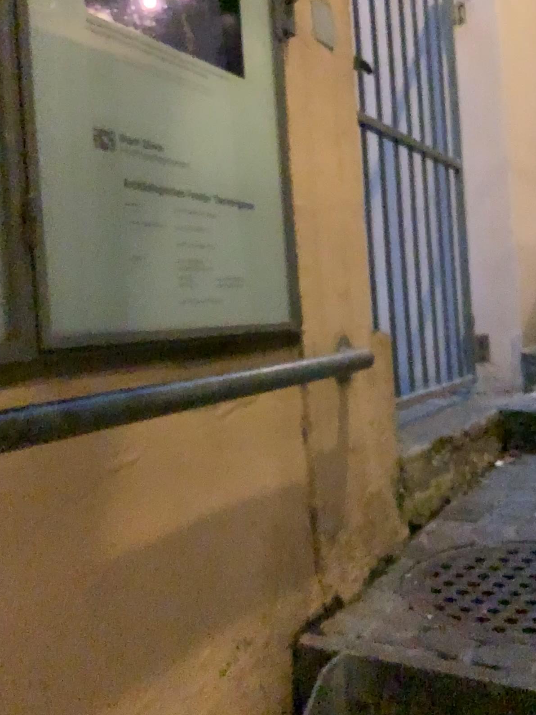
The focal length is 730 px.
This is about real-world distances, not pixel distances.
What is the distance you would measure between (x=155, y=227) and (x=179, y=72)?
0.25 meters

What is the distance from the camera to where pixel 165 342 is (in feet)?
3.46

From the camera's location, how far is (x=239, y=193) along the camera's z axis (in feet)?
3.98

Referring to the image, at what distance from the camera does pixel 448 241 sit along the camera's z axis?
2568 mm

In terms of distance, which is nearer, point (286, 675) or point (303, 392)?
point (286, 675)

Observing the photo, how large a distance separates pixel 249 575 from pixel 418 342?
139 centimetres

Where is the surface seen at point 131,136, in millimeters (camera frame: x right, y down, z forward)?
(-189, -306, 991)

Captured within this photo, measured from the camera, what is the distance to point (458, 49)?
2808 millimetres

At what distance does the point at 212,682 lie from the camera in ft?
3.63

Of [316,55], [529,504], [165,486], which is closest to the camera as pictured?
[165,486]

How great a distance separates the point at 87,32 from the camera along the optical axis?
923 millimetres

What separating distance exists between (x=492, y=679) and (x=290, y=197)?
873 millimetres

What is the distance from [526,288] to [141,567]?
2.47 m

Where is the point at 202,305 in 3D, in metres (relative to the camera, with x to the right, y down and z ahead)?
(-0.10, -0.08, 1.12)

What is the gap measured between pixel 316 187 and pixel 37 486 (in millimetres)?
856

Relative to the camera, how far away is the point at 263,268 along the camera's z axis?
1269mm

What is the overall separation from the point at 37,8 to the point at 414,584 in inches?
49.1

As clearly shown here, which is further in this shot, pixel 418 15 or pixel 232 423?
pixel 418 15

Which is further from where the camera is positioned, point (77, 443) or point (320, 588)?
point (320, 588)

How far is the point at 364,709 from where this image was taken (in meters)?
1.22

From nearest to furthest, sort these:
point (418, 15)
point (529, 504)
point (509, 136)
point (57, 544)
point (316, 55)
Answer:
point (57, 544) < point (316, 55) < point (529, 504) < point (418, 15) < point (509, 136)

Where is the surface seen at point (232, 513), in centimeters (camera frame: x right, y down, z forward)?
(-6, 25, 117)

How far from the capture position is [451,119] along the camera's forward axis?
2.85 meters
